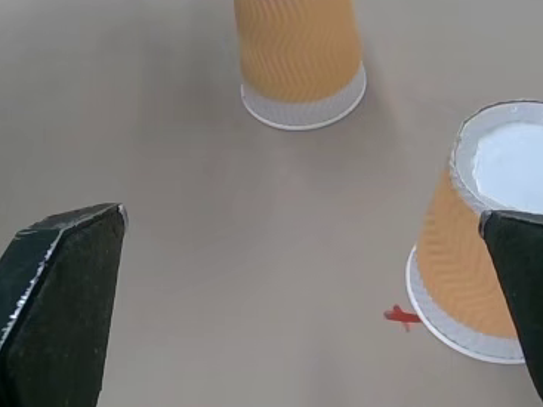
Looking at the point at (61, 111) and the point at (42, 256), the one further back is the point at (61, 111).
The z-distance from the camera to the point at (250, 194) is 12 inches.
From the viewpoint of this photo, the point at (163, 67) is 15 inches away.
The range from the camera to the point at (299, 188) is 12 inches.
